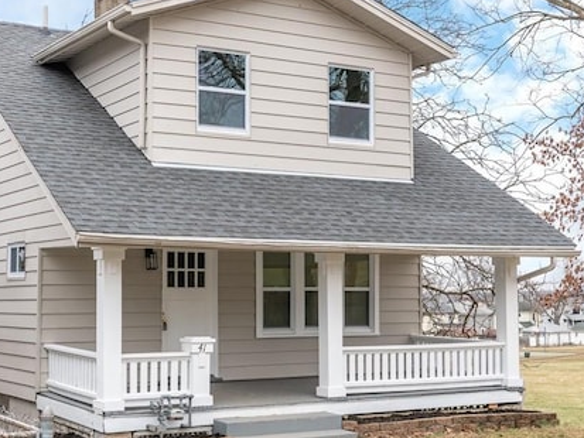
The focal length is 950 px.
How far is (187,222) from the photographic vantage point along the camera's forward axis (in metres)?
11.8

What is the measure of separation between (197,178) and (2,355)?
4.11m

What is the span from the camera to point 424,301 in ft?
85.0

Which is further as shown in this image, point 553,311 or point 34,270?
point 553,311

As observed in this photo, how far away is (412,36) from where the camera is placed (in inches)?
588

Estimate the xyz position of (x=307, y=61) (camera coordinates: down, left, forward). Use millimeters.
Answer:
(-2414, -237, 14541)

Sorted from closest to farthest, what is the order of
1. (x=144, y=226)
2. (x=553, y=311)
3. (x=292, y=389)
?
(x=144, y=226) < (x=292, y=389) < (x=553, y=311)

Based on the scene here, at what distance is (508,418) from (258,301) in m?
4.10

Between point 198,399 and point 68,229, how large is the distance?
2.67m

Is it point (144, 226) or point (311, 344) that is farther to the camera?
point (311, 344)

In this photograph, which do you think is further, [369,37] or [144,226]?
[369,37]

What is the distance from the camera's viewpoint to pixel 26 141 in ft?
41.1

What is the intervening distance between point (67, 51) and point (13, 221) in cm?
313

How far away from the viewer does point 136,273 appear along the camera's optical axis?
532 inches

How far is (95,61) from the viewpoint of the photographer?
14.8 meters

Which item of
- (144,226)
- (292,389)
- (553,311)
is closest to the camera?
(144,226)

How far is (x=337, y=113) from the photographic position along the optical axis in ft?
48.9

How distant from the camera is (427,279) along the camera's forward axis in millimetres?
25237

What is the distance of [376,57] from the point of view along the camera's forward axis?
15.3 meters

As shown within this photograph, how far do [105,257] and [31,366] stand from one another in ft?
9.10

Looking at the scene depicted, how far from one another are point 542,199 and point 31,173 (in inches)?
443

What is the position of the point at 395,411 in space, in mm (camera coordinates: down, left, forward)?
(2709, -1446, 13376)

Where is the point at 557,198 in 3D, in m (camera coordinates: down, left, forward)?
(-0.38, -4.90, 17.72)
